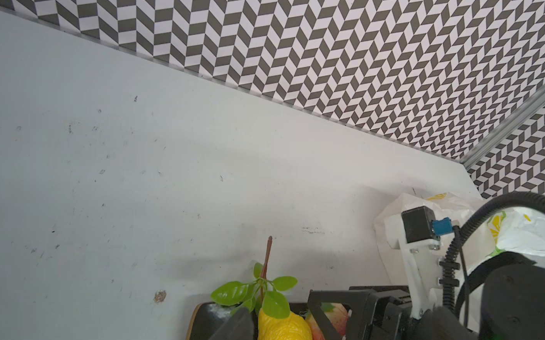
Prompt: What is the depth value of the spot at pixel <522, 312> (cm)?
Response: about 11.7 cm

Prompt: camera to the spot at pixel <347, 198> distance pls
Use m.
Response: about 0.481 m

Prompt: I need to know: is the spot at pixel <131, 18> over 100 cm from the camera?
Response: no

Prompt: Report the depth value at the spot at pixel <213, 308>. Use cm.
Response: about 30.1 cm

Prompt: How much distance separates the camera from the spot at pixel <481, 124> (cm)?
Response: about 64.5 cm

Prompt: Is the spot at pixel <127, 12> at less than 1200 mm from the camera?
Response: yes

